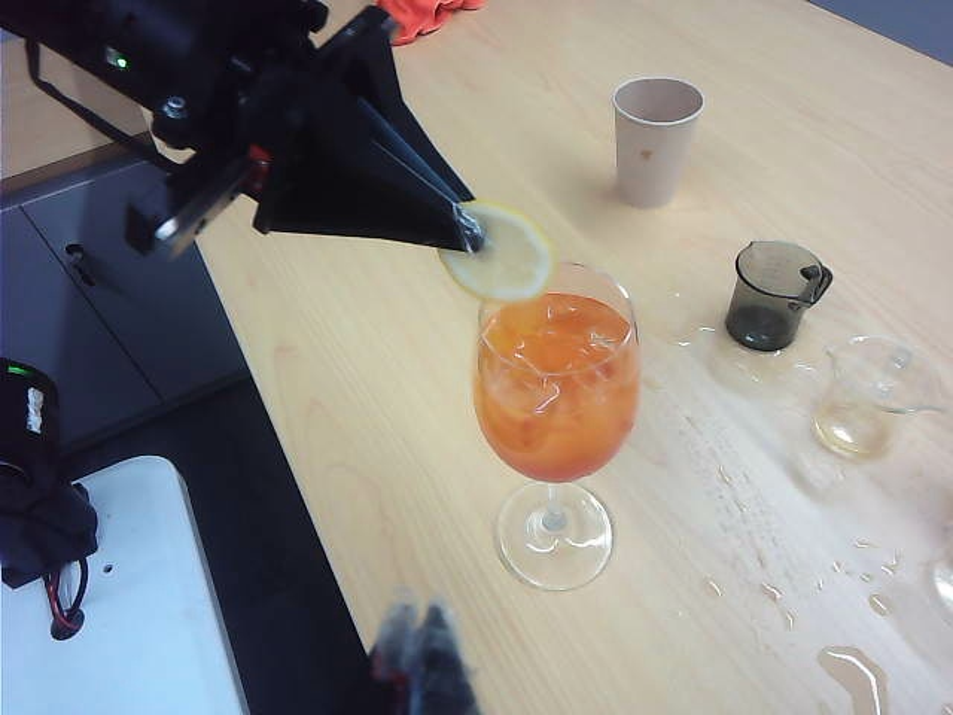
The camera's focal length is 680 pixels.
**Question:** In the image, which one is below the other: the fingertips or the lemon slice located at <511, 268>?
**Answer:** the fingertips

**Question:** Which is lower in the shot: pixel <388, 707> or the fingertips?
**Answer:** pixel <388, 707>

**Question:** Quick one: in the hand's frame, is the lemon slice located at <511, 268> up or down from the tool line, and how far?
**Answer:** down 28 mm

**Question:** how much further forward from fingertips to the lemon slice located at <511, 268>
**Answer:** 182 mm

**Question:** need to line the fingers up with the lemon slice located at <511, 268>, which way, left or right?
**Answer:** right

